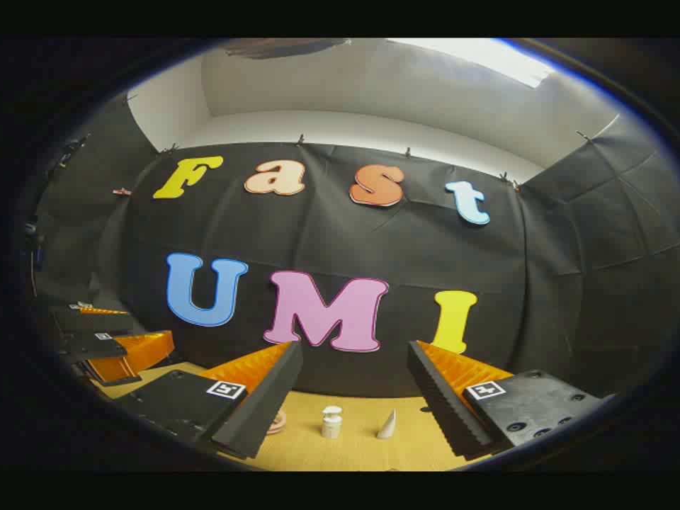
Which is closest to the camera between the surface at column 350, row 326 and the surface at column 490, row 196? the surface at column 350, row 326
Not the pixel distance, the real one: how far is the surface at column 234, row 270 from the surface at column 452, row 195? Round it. 34 in
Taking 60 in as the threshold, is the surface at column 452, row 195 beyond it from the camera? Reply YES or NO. NO
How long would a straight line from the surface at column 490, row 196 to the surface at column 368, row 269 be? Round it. 27 in
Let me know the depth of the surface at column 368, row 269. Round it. 25 in
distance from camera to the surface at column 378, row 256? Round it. 26 in
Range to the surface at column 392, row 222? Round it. 27 in
